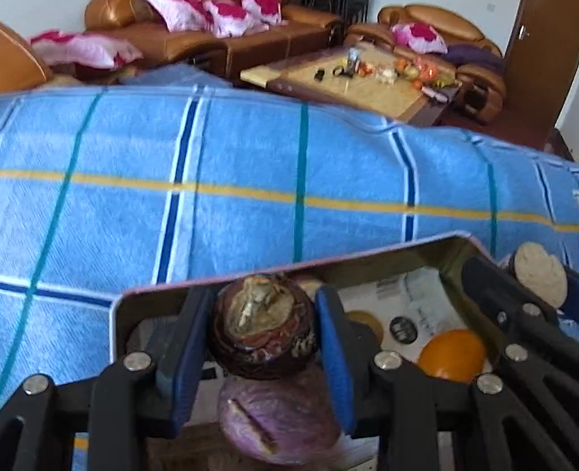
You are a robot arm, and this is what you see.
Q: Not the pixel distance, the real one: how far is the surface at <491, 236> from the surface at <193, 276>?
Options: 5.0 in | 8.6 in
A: 8.6 in
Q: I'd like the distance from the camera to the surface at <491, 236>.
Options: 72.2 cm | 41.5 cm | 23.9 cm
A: 23.9 cm
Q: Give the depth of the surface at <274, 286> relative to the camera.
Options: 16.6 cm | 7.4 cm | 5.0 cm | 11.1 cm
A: 11.1 cm
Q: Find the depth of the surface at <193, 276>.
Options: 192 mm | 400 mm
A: 192 mm
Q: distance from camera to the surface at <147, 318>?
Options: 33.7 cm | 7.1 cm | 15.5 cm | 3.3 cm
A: 15.5 cm
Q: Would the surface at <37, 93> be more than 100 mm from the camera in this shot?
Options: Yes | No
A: Yes
